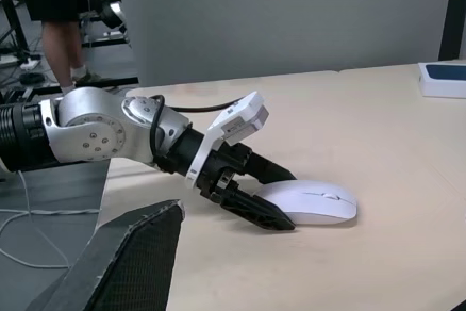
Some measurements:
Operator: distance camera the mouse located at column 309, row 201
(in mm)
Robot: I'd say 416 millimeters.
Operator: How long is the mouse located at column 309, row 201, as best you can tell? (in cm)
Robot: I make the mouse located at column 309, row 201 about 8.9 centimeters.
